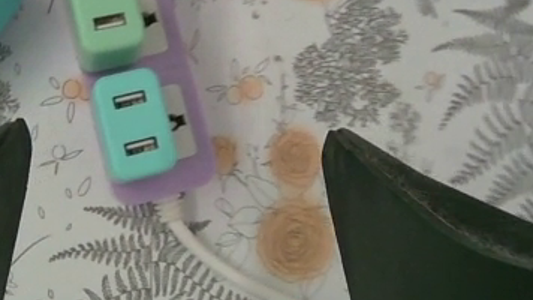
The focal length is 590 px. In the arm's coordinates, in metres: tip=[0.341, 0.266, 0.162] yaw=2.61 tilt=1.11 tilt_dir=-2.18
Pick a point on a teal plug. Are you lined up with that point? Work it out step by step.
Teal plug: pixel (131, 129)
Spot straight below the gripper: (144, 162)
Gap right in the picture ≈ -0.006 m
Gap up in the picture ≈ 0.012 m
Picture right, in the arm's axes = (cos(yaw), sin(yaw)) = (cos(2.61), sin(2.61)) = (-0.862, 0.507)
Picture up, in the arm's axes = (-sin(yaw), cos(yaw)) = (-0.507, -0.862)
Move = gap right · picture right + gap up · picture up = -0.006 · (-0.862, 0.507) + 0.012 · (-0.507, -0.862) = (-0.001, -0.013) m
Goal = tip + move = (0.341, 0.266) + (-0.001, -0.013) = (0.340, 0.253) m
Length of the move = √((-0.001)² + (-0.013)²) = 0.013 m
Lined up (within 0.02 m)? 0.013 < 0.02, so yes
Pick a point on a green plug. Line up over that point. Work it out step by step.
Green plug: pixel (102, 12)
Spot straight below the gripper: (144, 162)
Gap right in the picture ≈ -0.019 m
Gap up in the picture ≈ 0.055 m
Picture right, in the arm's axes = (cos(yaw), sin(yaw)) = (cos(2.61), sin(2.61)) = (-0.862, 0.507)
Picture up, in the arm's axes = (-sin(yaw), cos(yaw)) = (-0.507, -0.862)
Move = gap right · picture right + gap up · picture up = -0.019 · (-0.862, 0.507) + 0.055 · (-0.507, -0.862) = (-0.012, -0.057) m
Goal = tip + move = (0.341, 0.266) + (-0.012, -0.057) = (0.329, 0.209) m
Length of the move = √((-0.012)² + (-0.057)²) = 0.058 m
Lined up before the move (within 0.02 m)? 0.058 ≥ 0.02, so no
